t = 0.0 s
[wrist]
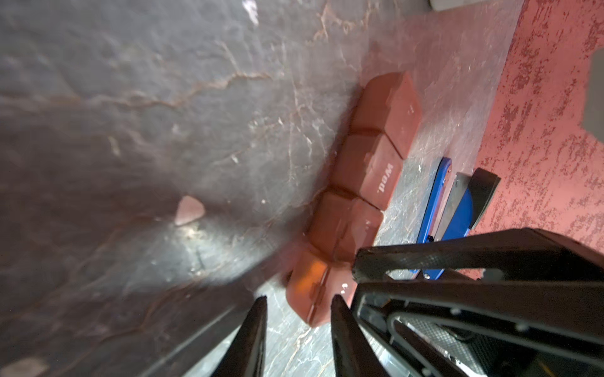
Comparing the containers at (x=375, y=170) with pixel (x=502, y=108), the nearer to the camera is the containers at (x=375, y=170).
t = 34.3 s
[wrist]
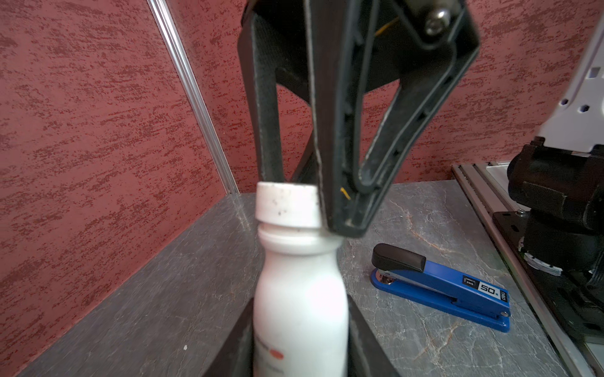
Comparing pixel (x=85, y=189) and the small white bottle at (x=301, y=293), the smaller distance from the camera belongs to the small white bottle at (x=301, y=293).
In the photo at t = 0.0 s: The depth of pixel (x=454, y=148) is 31 cm.
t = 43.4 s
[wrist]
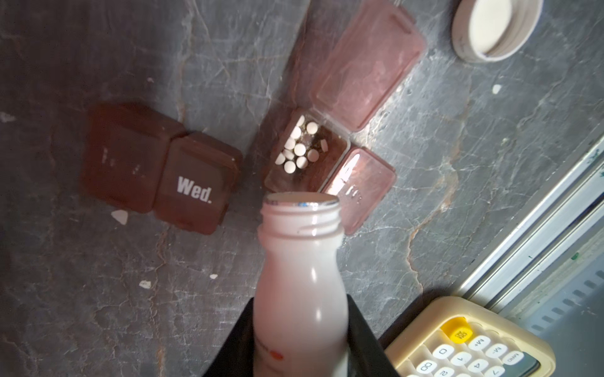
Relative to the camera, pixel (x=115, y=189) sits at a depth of 9 cm.
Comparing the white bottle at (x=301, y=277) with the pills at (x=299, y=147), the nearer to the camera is the white bottle.
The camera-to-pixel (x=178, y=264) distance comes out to 14 cm.
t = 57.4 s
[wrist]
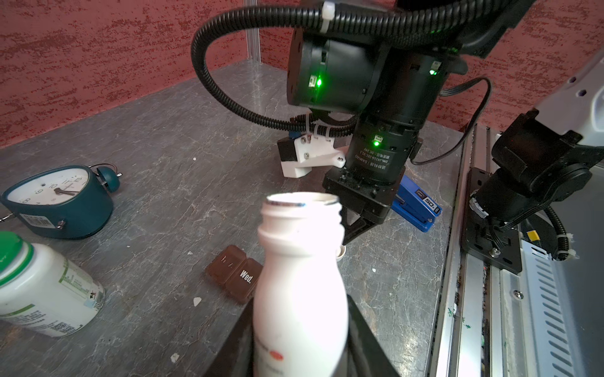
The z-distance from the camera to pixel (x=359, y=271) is 27 cm.
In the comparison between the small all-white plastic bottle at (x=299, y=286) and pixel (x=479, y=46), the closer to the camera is the small all-white plastic bottle at (x=299, y=286).
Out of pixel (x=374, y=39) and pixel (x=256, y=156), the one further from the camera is pixel (x=256, y=156).
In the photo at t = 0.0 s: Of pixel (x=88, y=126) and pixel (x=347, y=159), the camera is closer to pixel (x=88, y=126).
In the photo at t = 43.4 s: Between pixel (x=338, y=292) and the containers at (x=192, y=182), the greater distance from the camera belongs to the containers at (x=192, y=182).
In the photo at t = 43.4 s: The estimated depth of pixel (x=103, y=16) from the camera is 9 cm.
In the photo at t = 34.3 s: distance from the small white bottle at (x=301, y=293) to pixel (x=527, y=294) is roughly 35 cm
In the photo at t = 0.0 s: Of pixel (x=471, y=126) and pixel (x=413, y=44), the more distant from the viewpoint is pixel (x=471, y=126).
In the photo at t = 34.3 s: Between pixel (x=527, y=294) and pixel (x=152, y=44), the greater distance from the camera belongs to pixel (x=152, y=44).
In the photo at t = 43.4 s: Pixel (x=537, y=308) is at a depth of 19 cm.
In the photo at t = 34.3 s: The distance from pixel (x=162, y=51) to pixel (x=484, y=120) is 88 cm.
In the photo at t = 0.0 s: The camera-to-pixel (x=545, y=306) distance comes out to 6 cm.
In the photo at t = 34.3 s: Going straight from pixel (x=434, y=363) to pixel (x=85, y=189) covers 66 cm.
